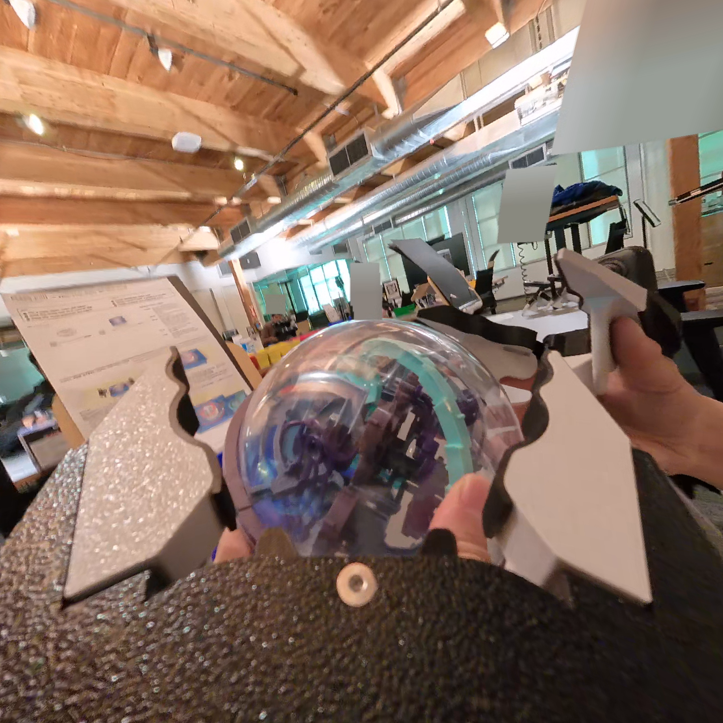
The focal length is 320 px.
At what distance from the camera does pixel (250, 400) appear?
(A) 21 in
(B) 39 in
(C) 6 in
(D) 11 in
C
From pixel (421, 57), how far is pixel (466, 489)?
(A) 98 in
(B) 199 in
B
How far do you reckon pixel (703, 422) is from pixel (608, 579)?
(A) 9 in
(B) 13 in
A
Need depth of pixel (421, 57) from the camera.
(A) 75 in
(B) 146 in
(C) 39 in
B
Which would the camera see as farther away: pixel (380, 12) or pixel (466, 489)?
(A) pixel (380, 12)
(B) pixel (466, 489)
A
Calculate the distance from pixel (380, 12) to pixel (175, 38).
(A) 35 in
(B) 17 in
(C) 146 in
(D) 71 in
D
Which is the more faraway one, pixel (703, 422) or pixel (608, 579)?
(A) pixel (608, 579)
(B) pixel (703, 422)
B
